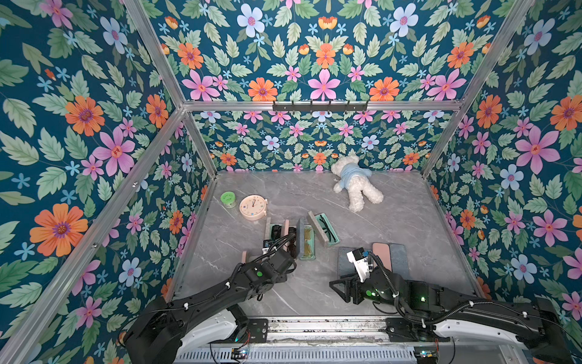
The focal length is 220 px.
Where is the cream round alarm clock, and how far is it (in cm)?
(252, 207), 104.7 cm
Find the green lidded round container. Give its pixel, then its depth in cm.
(228, 198), 105.1 cm
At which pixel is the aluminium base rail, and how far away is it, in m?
(281, 331), 0.761 m
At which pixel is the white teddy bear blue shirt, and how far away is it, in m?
(351, 175), 1.083 m
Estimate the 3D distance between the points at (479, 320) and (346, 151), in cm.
85.8
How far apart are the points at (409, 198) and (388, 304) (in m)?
0.671
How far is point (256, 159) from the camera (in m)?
1.201
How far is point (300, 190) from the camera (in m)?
1.147
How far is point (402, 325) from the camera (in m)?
0.755
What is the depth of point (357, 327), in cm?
76.2
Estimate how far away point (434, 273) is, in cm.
87.7
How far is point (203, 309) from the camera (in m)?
0.471
